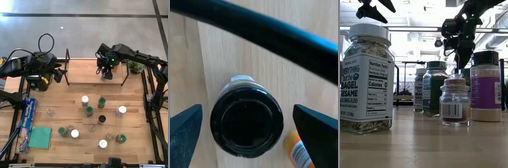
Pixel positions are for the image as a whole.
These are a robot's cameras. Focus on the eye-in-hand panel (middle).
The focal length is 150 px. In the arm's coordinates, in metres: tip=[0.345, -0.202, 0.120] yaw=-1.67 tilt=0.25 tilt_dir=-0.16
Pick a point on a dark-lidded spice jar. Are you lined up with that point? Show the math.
Dark-lidded spice jar: pixel (246, 120)
Where the gripper would land: (249, 110)
Gap right in the picture ≈ -0.004 m
Gap up in the picture ≈ 0.000 m
Picture right, in the arm's axes = (cos(yaw), sin(yaw)) = (cos(-1.67), sin(-1.67)) = (-0.099, -0.995)
Picture up, in the arm's axes = (-sin(yaw), cos(yaw)) = (0.995, -0.099)
Move = gap right × picture right + gap up × picture up = -0.004 × (-0.099, -0.995) + 0.000 × (0.995, -0.099) = (0.000, 0.004) m
New position = tip + move = (0.345, -0.202) + (0.000, 0.004) = (0.345, -0.198) m
Distance to move = √(0.000² + 0.004²) = 0.004 m
Lined up (within 0.02 m)? 0.004 < 0.02, so yes
